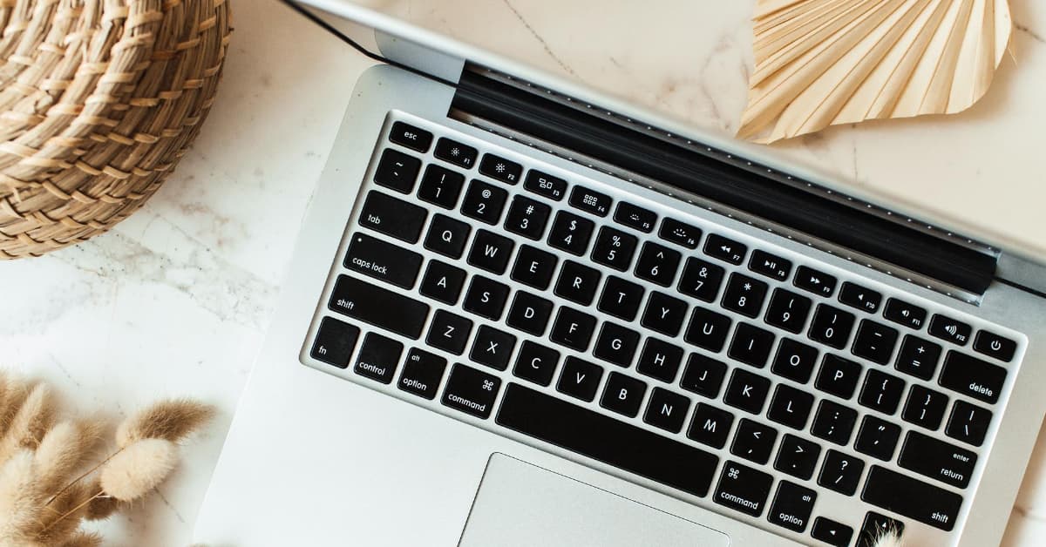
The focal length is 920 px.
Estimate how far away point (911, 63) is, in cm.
37.4
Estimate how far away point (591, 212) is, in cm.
37.6
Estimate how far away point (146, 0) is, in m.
0.322
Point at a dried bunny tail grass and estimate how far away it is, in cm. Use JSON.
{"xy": [164, 422], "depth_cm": 39.3}
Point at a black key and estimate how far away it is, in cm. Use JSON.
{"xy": [607, 441], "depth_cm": 38.1}
